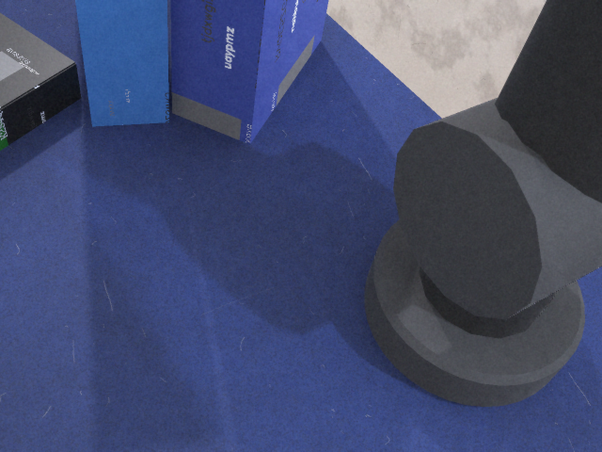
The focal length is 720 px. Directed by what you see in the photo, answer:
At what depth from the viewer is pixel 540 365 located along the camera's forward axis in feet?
1.252

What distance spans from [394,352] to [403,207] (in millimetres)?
89

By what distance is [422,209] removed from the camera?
344 mm

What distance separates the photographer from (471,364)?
1.235ft

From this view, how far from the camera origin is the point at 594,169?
0.922 ft

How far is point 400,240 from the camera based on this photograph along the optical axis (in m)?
0.421

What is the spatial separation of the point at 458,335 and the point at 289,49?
23.4 centimetres

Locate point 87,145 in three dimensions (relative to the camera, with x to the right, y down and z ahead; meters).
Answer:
(-0.144, -0.054, 0.481)

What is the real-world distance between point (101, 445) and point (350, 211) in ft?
0.702

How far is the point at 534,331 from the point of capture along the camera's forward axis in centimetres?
39.4

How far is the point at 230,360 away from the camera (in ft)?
1.306

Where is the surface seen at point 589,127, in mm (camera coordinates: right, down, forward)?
(108, -37, 268)

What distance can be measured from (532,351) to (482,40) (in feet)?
1.679

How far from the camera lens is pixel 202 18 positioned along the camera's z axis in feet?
1.429

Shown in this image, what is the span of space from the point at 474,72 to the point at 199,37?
47.7 centimetres

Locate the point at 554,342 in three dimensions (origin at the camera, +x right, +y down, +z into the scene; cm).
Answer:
(13.8, 6.3, 39.2)

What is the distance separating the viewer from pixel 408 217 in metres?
0.357
